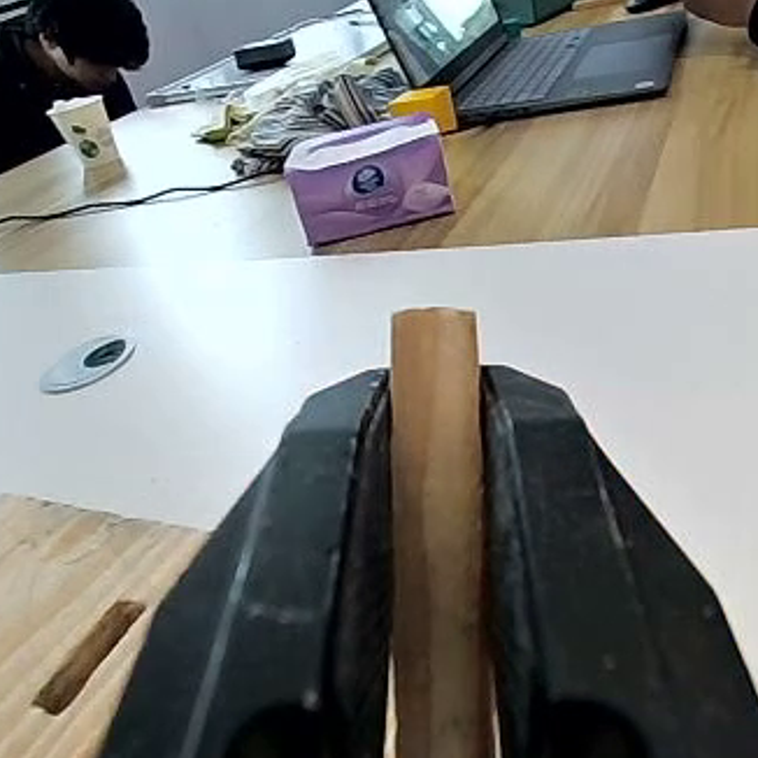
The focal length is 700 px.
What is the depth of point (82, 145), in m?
1.005
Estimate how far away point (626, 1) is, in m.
1.097
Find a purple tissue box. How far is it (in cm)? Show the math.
Location: (361, 180)
Opposite edges: (295, 197), (442, 160)
Size in pixels = √((442 - 295)² + (197 - 160)²) = 152 px
Physical size ≈ 11.7 cm
Distance = focal length · physical size / size in pixels = 700 · 11.7 / 152 = 53.9 cm
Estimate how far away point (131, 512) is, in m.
0.319
